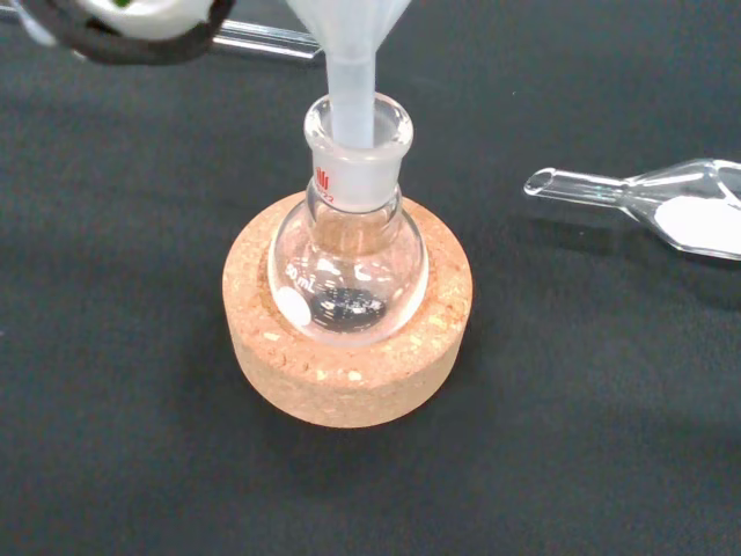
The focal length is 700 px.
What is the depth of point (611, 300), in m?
0.261
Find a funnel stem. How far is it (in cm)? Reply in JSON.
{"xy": [551, 184], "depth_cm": 27.3}
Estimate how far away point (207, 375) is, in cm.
23.2
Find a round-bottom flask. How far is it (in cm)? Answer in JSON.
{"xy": [349, 271], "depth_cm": 20.1}
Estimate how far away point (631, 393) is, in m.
0.238
